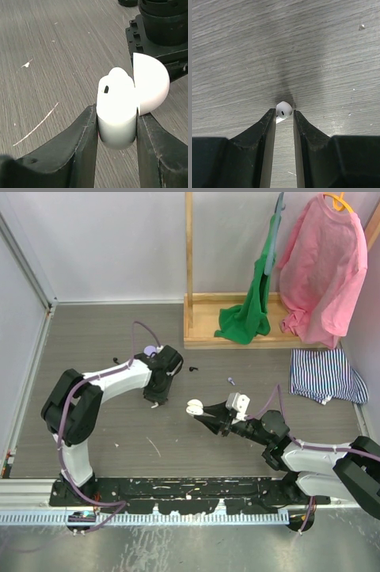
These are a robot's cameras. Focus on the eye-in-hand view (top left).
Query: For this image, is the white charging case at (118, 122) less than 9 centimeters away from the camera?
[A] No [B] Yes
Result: A
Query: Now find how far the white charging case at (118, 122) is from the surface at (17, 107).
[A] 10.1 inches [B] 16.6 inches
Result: A
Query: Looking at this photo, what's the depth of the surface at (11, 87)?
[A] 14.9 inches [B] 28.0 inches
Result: A
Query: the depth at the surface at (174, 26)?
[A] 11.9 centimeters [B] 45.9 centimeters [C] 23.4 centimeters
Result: C
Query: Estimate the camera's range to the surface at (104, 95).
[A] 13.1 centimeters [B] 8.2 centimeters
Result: A
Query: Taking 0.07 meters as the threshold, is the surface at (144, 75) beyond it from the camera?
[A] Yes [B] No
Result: A
